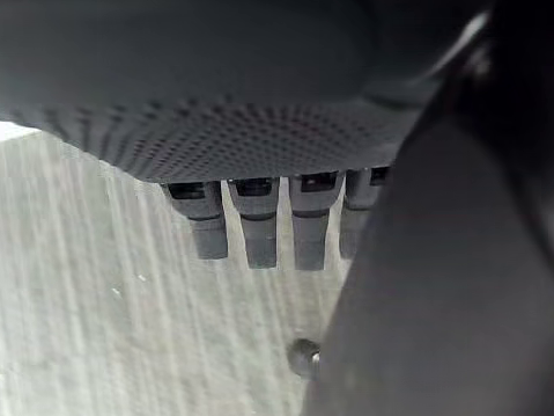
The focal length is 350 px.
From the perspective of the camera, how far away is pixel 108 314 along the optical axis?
583 millimetres

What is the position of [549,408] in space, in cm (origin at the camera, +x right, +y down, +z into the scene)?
(4.6, 3.4, 6.1)

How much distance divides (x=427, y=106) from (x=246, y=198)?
0.07m

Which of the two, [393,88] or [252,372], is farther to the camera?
[252,372]

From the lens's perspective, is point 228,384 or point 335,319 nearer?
point 335,319

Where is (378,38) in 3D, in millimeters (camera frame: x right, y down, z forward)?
(15, -26, 54)

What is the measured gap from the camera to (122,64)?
53mm

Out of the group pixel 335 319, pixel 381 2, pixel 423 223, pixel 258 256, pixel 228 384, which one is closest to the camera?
pixel 381 2

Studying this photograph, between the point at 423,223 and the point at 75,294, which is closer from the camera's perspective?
the point at 423,223

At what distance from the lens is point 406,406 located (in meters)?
0.08

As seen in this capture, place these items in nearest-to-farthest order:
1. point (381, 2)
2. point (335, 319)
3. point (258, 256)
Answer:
point (381, 2) → point (335, 319) → point (258, 256)

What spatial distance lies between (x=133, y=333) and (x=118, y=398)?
4.20 inches

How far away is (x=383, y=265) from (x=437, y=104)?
1.51 inches

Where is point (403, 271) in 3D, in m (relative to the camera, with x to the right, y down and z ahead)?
(0.029, 0.014, 0.081)

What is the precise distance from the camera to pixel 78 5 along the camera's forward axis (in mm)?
44

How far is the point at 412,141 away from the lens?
0.259ft

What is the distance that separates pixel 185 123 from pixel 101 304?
0.61 meters

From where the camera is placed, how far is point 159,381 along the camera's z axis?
0.57 metres

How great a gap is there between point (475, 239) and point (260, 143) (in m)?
0.05

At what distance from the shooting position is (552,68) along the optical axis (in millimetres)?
58

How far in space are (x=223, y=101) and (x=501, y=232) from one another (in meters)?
0.06

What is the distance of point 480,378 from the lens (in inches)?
2.68

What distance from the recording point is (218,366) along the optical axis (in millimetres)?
580
